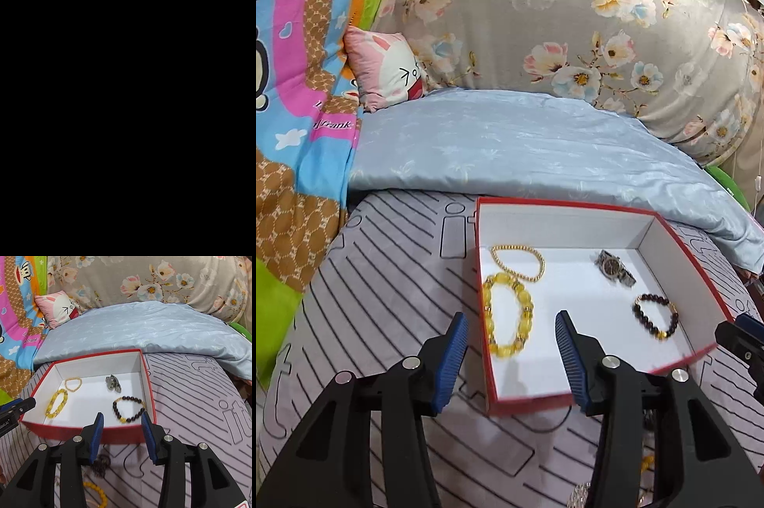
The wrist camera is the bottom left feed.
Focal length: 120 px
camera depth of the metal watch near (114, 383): 0.260 metres
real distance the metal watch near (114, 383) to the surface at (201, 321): 0.716 metres
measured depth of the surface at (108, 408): 0.229 metres
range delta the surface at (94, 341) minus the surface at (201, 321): -0.176 metres
